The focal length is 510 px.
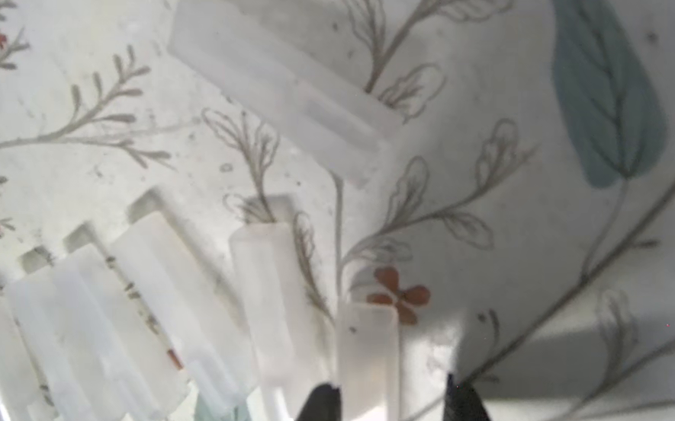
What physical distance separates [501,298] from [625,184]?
0.095 feet

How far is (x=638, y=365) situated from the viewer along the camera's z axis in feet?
0.282

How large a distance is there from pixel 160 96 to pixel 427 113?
0.052m

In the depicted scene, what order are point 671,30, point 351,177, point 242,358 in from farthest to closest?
point 242,358
point 351,177
point 671,30

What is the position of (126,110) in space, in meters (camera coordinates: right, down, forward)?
(-0.041, -0.019, 0.106)

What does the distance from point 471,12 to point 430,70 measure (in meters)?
0.011

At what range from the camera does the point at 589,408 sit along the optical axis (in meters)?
0.094

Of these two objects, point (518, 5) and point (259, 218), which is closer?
point (518, 5)

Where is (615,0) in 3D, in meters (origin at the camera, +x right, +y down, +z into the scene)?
(0.038, -0.026, 0.062)

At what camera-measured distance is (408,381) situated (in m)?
0.109

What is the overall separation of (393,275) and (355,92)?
3.3 cm

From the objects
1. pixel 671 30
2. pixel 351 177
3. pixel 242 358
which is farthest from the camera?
pixel 242 358

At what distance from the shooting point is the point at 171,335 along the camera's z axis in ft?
0.420

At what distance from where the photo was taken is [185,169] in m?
0.107

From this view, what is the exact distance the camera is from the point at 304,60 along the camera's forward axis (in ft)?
0.278

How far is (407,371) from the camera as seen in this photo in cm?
10.7

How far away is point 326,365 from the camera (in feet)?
0.378

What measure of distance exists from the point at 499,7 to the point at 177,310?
3.62 inches

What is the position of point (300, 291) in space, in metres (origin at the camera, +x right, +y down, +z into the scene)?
(-0.007, 0.014, 0.107)

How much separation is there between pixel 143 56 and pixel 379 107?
47mm

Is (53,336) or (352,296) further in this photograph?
(53,336)

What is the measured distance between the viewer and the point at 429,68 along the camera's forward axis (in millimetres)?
77

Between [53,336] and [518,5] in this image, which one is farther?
[53,336]
